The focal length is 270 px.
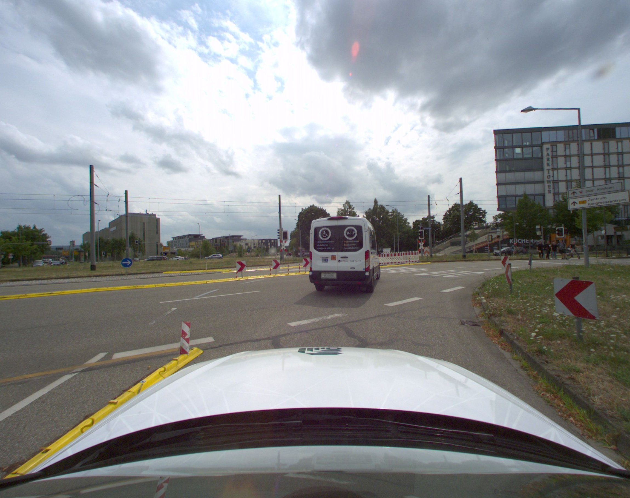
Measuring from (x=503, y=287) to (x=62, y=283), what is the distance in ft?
61.5

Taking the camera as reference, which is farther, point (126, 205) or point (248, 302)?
point (126, 205)

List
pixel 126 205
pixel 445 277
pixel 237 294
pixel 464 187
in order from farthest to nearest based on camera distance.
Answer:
pixel 126 205
pixel 464 187
pixel 445 277
pixel 237 294

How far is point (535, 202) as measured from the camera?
47.9 metres

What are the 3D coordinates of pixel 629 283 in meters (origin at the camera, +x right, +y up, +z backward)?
(10.92, -1.16, -9.18)

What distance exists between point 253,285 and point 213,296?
242cm

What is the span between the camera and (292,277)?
13.7 m

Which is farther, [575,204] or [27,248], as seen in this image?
[27,248]

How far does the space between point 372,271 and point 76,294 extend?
1056cm

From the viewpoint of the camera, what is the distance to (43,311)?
6.81 metres

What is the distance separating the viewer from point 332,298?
7.82 meters

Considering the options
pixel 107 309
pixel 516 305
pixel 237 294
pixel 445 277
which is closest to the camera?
pixel 516 305

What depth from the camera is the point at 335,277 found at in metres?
8.13

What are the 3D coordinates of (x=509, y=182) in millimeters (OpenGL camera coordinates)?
(45883, 15490, -62113)

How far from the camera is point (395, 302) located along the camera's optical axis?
7191mm

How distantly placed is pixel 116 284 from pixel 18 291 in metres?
3.08

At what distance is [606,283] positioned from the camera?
8.79 metres

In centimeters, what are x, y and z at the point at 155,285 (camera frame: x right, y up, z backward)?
(-664, -150, -1112)

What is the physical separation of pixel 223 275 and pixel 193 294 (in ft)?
20.9

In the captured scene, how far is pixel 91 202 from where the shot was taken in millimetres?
22068

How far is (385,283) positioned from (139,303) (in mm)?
8455

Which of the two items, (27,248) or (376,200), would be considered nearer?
(376,200)

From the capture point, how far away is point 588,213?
126 ft
